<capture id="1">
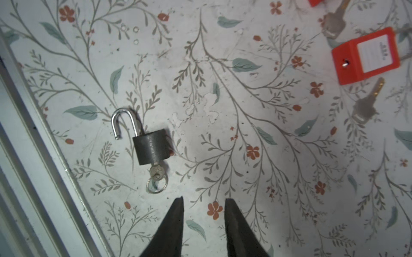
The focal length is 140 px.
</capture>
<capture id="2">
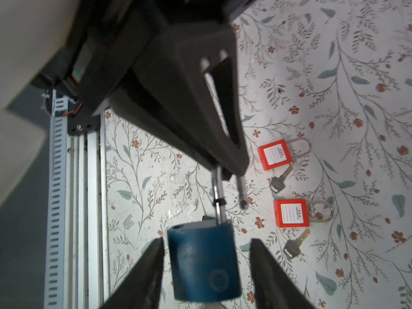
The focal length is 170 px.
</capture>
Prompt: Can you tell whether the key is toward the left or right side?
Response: Right

